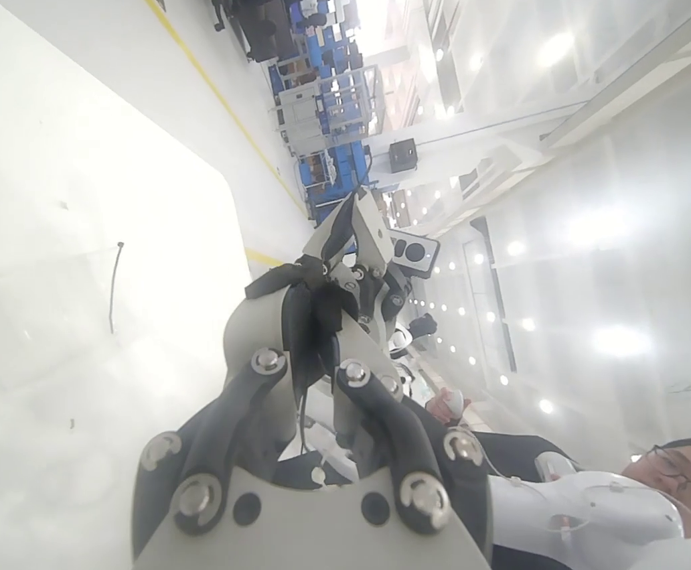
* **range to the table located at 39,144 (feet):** 0.9
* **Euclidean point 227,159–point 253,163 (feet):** 2.6
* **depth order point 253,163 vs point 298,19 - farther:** point 298,19
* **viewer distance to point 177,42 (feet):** 6.7
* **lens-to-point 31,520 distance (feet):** 0.6
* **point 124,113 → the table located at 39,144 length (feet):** 0.6
